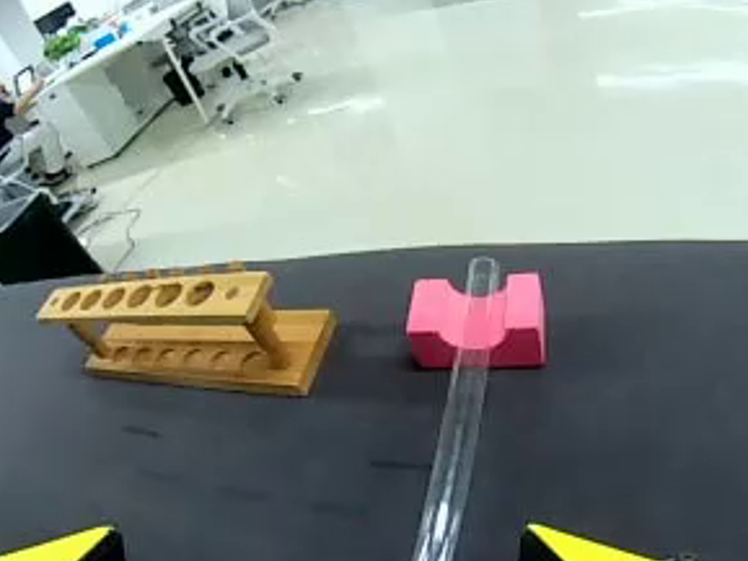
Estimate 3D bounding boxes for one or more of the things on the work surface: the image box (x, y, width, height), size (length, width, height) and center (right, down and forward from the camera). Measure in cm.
1. pink block: [406, 274, 140, 96], [7.9, 4.1, 3.7], [6.5, 2.6, 33.1] cm

